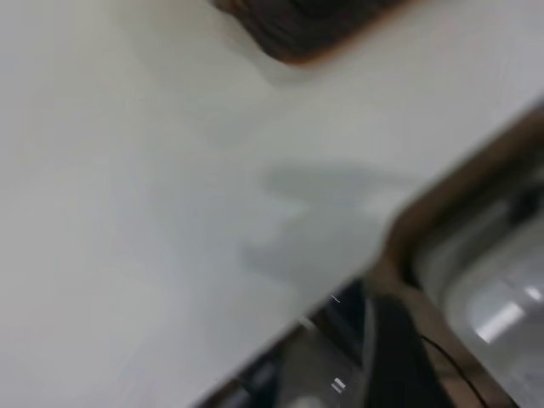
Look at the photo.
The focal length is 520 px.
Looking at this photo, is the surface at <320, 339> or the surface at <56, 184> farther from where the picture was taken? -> The surface at <320, 339> is further away.
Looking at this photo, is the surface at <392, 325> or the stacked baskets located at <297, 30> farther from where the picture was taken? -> The stacked baskets located at <297, 30> is further away.
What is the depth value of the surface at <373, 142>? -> It's about 48.3 cm away.
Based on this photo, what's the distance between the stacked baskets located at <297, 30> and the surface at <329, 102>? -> ~7.0 cm
